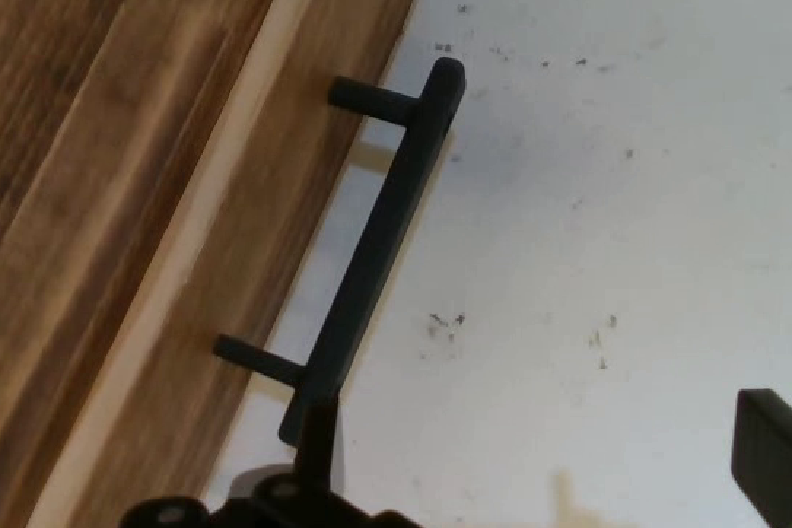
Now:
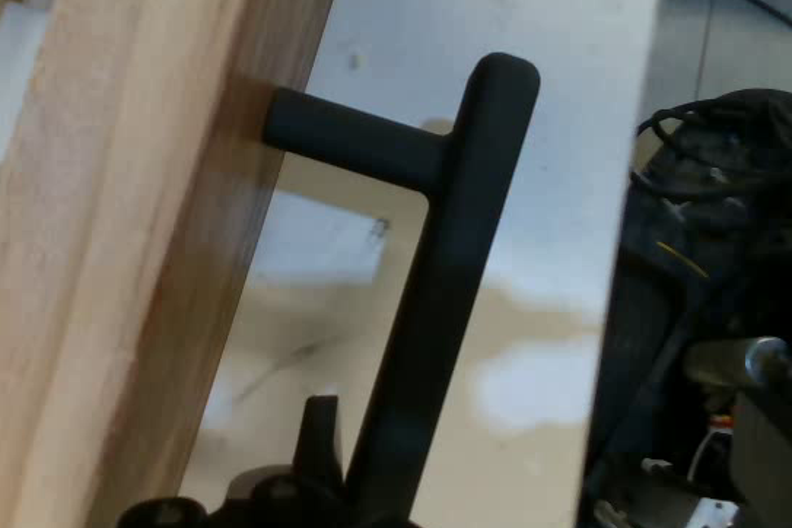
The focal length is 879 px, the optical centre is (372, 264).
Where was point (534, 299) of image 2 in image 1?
out of view
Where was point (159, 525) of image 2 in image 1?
on the gripper
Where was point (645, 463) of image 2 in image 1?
out of view
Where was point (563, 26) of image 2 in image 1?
out of view
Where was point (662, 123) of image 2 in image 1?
out of view
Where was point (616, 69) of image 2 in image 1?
out of view
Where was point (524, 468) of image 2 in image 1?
out of view
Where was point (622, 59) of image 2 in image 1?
out of view
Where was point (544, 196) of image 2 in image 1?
out of view
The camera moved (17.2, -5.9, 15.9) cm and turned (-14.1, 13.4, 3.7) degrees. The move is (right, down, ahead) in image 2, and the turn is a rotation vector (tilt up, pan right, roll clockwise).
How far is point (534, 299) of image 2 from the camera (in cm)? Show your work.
Match in image 1: out of view, so can't triangulate
Depth ≈ 31.7 cm
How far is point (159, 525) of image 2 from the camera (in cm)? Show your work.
Match in image 1: it moves with the camera, so can't triangulate
Depth ≈ 11.9 cm
